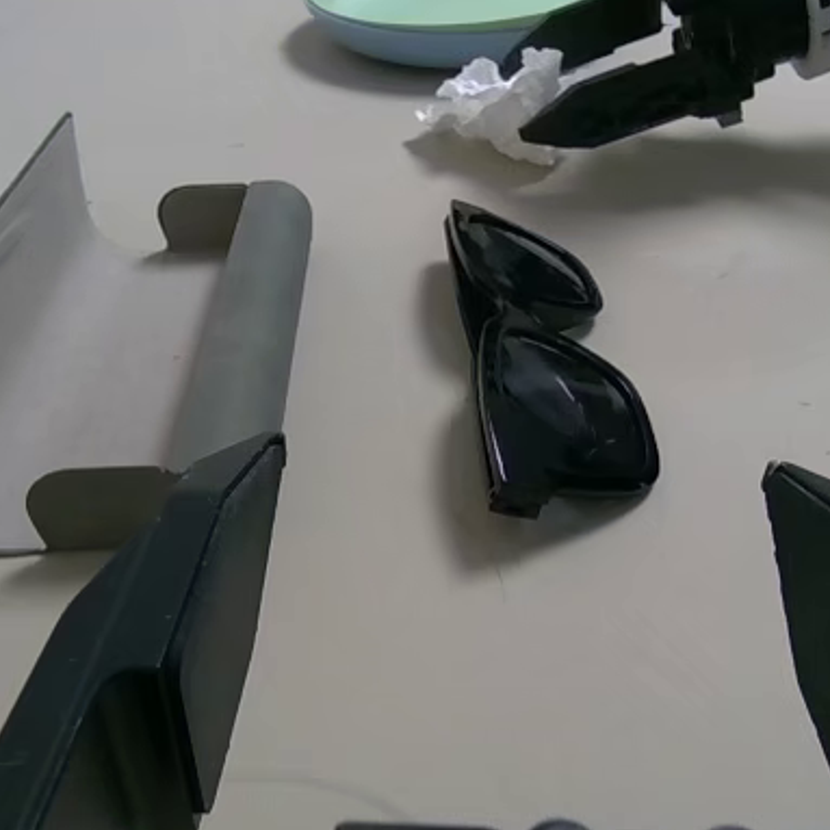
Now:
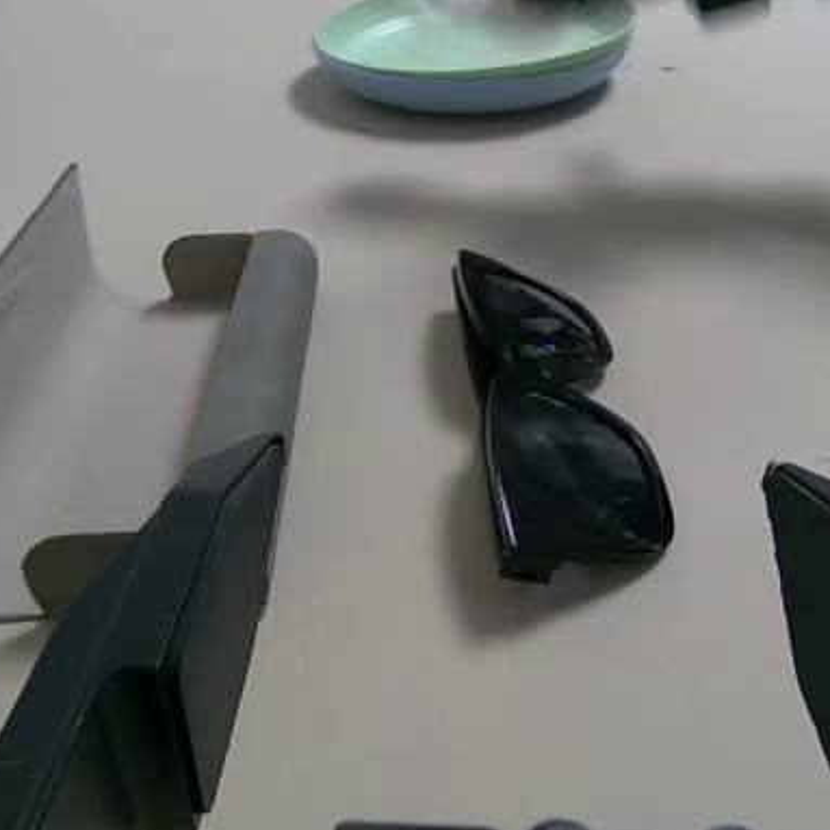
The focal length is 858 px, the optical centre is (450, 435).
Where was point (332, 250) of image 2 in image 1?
[326, 200]
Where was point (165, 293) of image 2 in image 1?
[161, 244]
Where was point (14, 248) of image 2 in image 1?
[11, 193]
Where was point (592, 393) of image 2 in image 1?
[583, 339]
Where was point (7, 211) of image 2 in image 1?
[1, 163]
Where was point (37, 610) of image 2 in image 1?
[41, 544]
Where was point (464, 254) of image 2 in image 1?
[457, 205]
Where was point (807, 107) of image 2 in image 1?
hidden
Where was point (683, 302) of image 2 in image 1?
[673, 253]
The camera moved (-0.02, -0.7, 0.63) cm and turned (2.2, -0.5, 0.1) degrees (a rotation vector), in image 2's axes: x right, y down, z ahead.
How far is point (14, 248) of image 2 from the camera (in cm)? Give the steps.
Same point in image 1: (11, 193)
Lens distortion: small
Corrected for the turn = (11, 193) rotated by (-2.2, 0.5, -0.1) degrees = (24, 230)
Shift in y = 230 - 248 = -18 px
Pixels from centre = 230 - 435 = -205 px
Depth = (focal length · move down - pixels from centre · move ahead) / shift = (858 · (-0.7) - (-205) · 0.63) / (-18) = (-600.6 - (-129.15)) / (-18) = -471.45 / (-18) = 26.2 cm
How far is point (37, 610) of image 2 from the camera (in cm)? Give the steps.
Same point in image 1: (41, 544)
Lens distortion: small
Corrected for the turn = (41, 544) rotated by (-2.2, 0.5, -0.1) degrees = (48, 578)
Shift in y = 578 - 610 = -32 px
Pixels from centre = 578 - 435 = 143 px
Depth = (focal length · move down - pixels from centre · move ahead) / shift = (858 · (-0.7) - 143 · 0.63) / (-32) = (-600.6 - 90.09) / (-32) = -690.69 / (-32) = 21.6 cm
